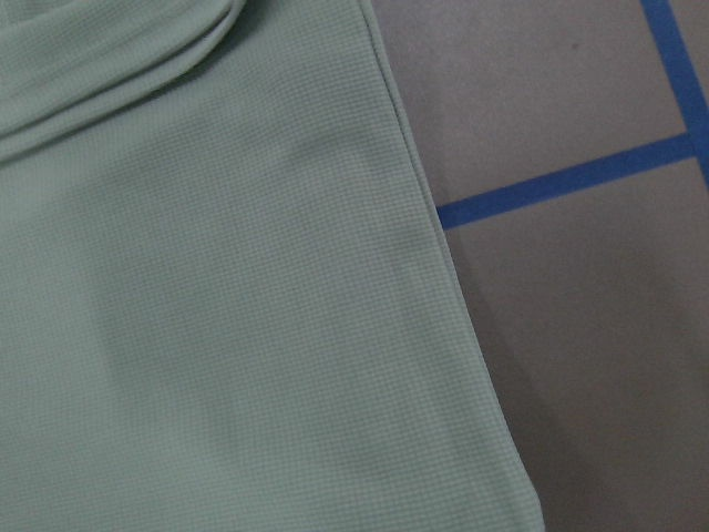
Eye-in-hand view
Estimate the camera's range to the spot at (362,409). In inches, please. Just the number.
7.9
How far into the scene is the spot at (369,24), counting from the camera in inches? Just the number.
8.3
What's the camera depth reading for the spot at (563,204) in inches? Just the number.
7.9
